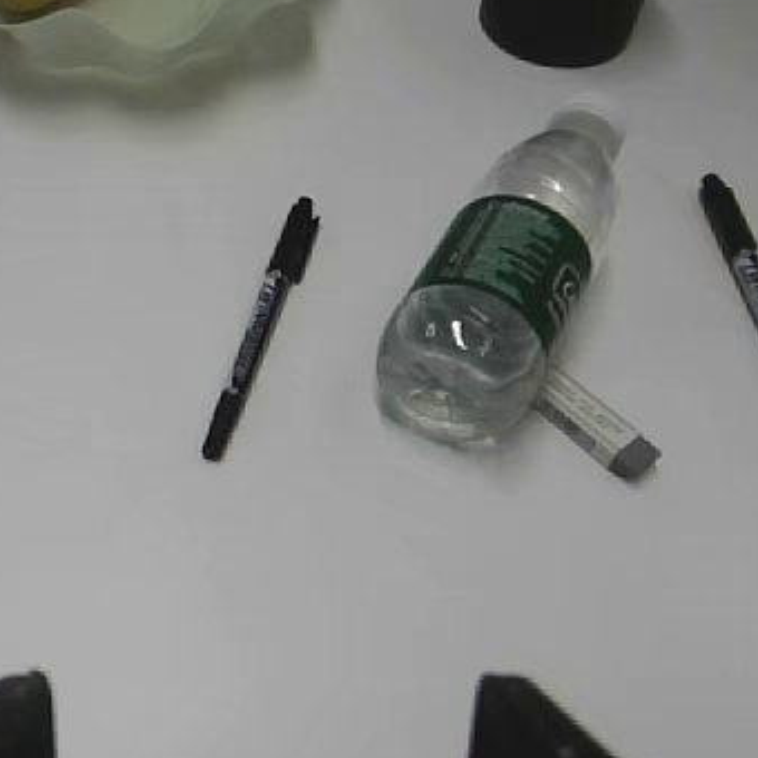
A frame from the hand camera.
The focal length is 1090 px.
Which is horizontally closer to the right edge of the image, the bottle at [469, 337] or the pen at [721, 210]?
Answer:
the pen
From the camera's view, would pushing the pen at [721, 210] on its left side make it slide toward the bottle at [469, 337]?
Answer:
no
